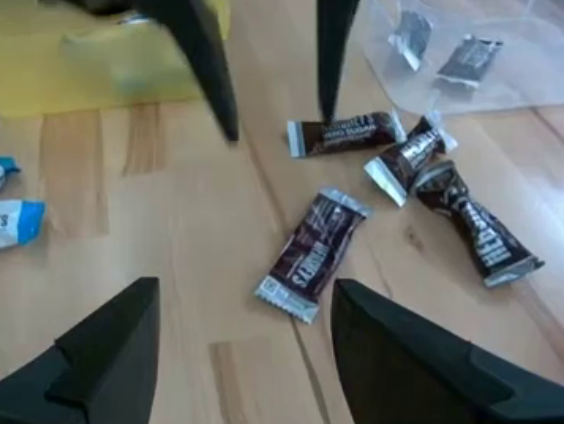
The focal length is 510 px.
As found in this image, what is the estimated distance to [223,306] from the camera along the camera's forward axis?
0.264 meters

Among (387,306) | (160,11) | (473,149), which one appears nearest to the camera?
(387,306)

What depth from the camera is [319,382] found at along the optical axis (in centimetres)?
24.2

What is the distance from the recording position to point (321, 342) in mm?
256

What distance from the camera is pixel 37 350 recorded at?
23.5cm

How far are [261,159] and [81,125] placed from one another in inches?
5.21

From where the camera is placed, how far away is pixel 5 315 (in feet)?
0.806

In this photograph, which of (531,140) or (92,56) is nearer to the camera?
(92,56)

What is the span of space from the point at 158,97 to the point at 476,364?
338 millimetres

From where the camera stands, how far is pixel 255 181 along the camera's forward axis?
1.077 feet

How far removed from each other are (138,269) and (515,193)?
23.7 centimetres

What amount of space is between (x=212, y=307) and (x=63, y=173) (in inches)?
5.57

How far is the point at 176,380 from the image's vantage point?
0.767ft

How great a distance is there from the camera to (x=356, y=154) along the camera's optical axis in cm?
35.4

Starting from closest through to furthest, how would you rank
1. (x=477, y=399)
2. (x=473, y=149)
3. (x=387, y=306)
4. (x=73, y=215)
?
1. (x=477, y=399)
2. (x=387, y=306)
3. (x=73, y=215)
4. (x=473, y=149)

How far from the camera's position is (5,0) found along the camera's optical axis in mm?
386

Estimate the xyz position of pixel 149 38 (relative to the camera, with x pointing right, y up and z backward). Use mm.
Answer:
(-89, 116, -336)

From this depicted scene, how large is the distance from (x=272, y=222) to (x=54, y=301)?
13.1 centimetres

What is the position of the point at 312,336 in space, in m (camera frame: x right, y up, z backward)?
(0.014, -0.061, -0.257)

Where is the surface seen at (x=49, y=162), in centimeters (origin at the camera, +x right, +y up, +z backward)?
(-15.5, 3.4, -32.5)

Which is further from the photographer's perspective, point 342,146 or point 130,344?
point 342,146

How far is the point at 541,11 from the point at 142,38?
38.3 cm

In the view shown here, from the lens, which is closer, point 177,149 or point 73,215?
point 73,215
